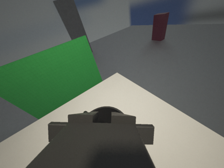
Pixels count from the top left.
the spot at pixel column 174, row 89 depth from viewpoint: 1251 mm.
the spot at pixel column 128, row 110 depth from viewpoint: 253 mm.
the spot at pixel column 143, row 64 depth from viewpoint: 1897 mm.
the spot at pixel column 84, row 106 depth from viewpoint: 299 mm.
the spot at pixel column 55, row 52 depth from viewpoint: 481 mm.
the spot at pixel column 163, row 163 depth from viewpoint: 160 mm.
